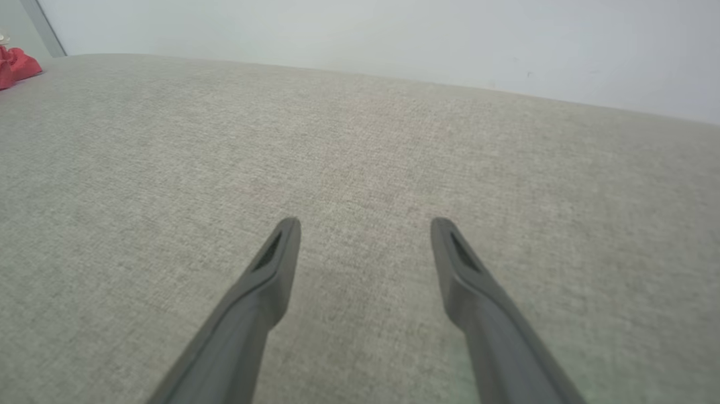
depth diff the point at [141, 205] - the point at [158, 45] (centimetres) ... -47
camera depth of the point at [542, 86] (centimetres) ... 40
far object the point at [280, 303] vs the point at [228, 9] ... point at [228, 9]
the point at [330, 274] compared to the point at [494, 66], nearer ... point at [330, 274]
